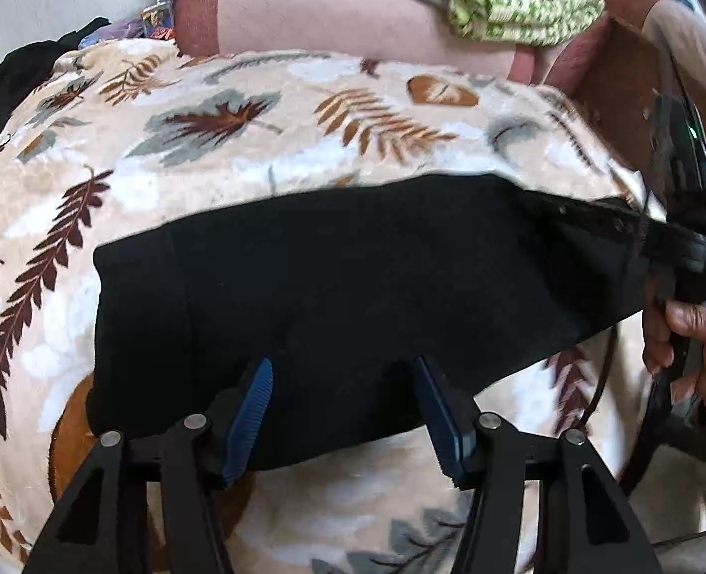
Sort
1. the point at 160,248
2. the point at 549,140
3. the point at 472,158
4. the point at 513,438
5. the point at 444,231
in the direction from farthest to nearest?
the point at 549,140 → the point at 472,158 → the point at 444,231 → the point at 160,248 → the point at 513,438

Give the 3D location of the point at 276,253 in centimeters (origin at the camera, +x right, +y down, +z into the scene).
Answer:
(-3.9, -1.7, 15.2)

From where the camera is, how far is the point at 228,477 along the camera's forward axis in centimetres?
6.1

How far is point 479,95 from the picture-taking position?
0.408m

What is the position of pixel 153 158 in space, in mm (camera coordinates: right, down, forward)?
(-170, -110, 206)

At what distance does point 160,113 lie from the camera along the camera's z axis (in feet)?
0.817

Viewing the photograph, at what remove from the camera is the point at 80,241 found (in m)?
0.154

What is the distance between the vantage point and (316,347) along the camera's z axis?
0.446 feet

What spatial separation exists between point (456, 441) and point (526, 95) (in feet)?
2.242

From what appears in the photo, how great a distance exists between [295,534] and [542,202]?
254 millimetres

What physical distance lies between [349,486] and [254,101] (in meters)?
0.352

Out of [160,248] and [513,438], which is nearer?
[513,438]

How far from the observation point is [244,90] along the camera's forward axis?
0.290 m

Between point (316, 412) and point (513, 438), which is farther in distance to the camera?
point (316, 412)

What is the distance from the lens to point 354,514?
117mm

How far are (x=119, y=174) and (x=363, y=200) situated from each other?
203 millimetres

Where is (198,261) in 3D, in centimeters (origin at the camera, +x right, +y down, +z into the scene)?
(-7.7, -1.3, 14.1)

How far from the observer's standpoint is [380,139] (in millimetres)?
272

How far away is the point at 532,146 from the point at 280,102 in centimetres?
33.3

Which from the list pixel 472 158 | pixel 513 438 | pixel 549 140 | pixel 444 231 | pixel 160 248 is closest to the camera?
pixel 513 438

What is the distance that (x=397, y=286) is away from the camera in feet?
0.519

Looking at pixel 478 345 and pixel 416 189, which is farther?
pixel 416 189

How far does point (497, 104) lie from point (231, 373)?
0.523 meters
